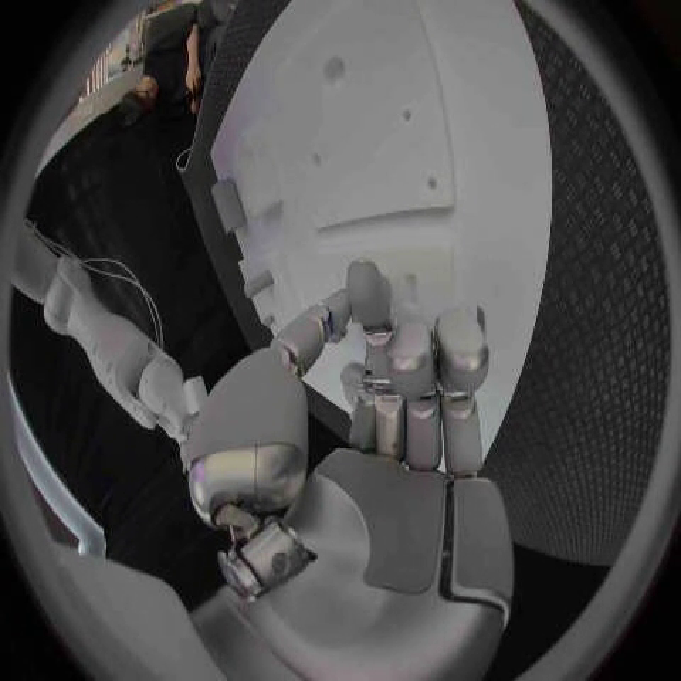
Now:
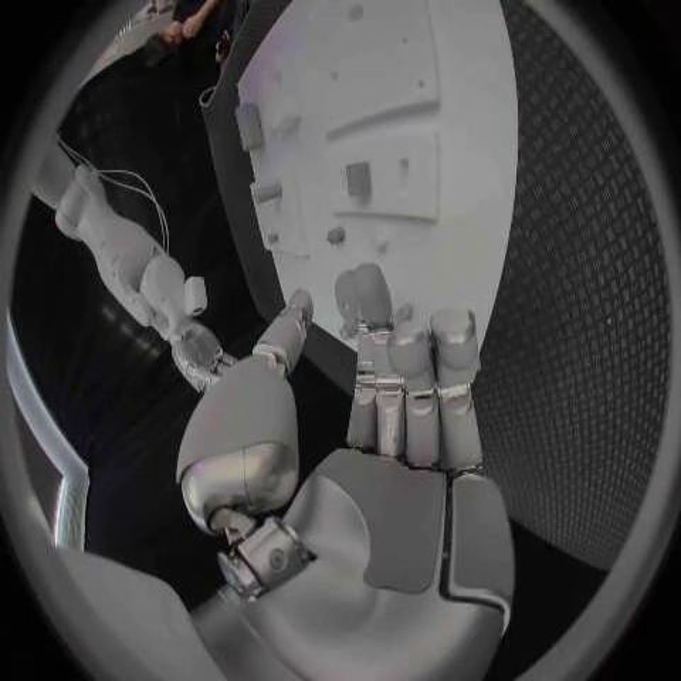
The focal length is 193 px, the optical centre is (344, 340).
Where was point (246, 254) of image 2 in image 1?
[243, 322]
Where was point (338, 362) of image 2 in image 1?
[351, 428]
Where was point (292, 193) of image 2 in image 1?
[286, 285]
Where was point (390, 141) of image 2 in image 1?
[396, 249]
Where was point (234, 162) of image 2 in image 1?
[220, 236]
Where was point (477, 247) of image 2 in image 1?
[493, 357]
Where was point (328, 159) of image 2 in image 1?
[322, 256]
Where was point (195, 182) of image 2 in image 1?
[183, 253]
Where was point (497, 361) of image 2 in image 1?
[511, 439]
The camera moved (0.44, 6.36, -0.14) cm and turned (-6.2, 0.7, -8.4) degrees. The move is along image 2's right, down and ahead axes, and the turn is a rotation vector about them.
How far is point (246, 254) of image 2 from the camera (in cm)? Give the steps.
Same point in image 1: (243, 322)
Lens distortion: too large to triangulate
Depth ≈ 50.2 cm
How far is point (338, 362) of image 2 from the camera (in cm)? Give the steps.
Same point in image 1: (351, 428)
Lens distortion: too large to triangulate
Depth ≈ 37.4 cm
